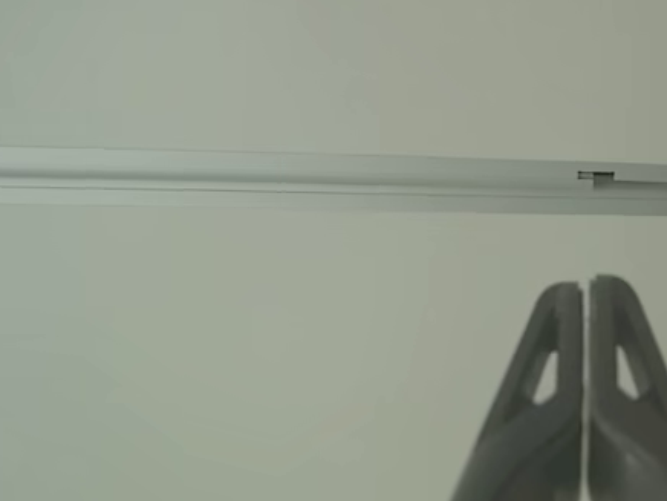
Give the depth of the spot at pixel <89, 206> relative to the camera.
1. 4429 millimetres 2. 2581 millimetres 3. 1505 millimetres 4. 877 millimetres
4.
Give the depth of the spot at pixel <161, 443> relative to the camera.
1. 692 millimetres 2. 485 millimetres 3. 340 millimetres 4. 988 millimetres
4.
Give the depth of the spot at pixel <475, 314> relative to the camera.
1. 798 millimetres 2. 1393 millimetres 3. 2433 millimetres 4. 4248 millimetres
1.
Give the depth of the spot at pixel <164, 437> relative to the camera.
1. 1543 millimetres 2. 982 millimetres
2.
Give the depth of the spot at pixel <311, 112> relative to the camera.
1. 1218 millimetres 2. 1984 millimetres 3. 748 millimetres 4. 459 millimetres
3.
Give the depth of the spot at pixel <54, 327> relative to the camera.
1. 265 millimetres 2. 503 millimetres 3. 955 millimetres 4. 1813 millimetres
3.
